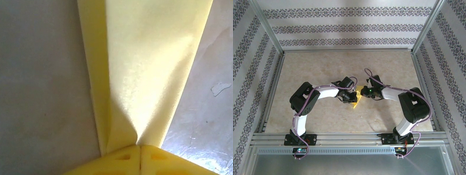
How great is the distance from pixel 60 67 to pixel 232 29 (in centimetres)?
7.9

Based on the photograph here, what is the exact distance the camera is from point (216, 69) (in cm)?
10.5

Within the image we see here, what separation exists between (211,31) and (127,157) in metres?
0.06

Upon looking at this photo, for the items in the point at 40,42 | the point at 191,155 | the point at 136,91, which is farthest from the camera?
the point at 191,155

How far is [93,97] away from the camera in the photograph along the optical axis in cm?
7.3

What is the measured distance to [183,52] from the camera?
0.09m

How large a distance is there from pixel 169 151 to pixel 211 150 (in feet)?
0.13

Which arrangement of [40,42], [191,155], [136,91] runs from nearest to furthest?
[40,42] → [136,91] → [191,155]

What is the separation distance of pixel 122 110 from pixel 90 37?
0.03 meters

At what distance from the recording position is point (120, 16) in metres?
0.07

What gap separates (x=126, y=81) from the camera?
0.254ft

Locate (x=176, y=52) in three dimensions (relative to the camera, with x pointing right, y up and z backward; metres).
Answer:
(0.023, 0.013, -0.084)

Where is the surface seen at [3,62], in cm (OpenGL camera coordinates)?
(-2.7, 0.6, -5.6)

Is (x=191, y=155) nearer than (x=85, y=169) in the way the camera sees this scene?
No

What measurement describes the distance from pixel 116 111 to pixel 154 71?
0.77 inches

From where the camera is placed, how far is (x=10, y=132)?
0.211 ft

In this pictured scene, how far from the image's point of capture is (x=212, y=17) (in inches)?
3.53

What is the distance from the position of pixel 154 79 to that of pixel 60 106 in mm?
34

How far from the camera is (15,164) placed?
69 mm

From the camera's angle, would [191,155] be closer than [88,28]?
No

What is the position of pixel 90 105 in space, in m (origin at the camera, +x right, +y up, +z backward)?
(-0.008, -0.006, -0.075)

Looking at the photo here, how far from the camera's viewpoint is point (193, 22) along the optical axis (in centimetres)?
8.3

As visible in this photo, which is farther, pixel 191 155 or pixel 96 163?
pixel 191 155
